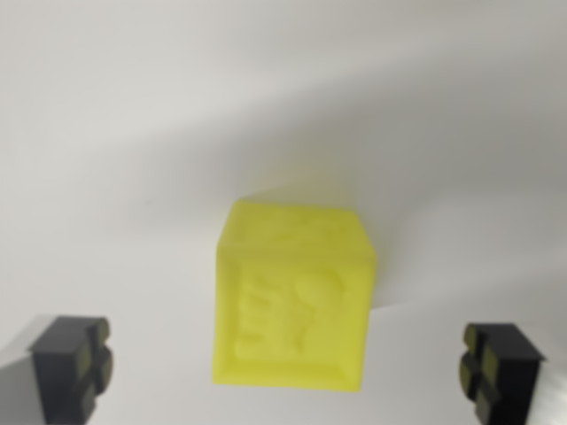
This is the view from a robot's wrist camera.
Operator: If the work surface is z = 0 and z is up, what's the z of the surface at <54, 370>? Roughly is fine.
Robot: About 116 mm
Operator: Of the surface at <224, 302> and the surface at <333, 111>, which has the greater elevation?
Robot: The surface at <224, 302>
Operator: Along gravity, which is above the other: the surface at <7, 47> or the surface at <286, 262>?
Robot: The surface at <286, 262>
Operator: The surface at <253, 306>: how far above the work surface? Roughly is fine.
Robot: About 54 mm
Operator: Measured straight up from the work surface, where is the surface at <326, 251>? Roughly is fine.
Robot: About 48 mm
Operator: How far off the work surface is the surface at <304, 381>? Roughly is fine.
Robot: About 52 mm
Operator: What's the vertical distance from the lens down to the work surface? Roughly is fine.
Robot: About 192 mm
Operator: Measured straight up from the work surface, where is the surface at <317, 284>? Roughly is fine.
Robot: About 51 mm
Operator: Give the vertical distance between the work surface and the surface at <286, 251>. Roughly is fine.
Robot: About 51 mm
